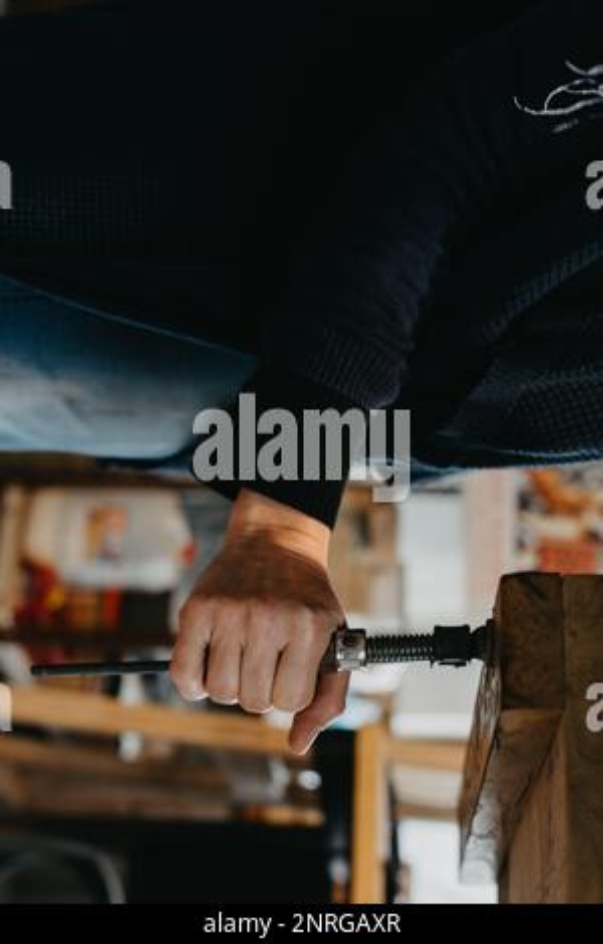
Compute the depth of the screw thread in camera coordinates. 1.32 metres
